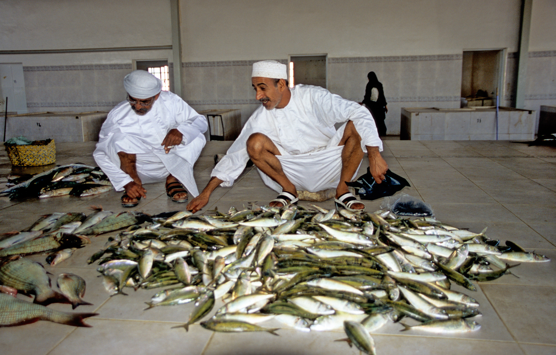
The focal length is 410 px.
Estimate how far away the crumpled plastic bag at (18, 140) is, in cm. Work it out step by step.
Opposite edges: (5, 142), (32, 141)
Physical span ≈ 35.4 cm
Apparent span = √((32 - 5)² + (142 - 141)²) = 27 px
Distance = focal length × physical span / apparent span = 410 × 35.4 / 27 = 537.6 cm
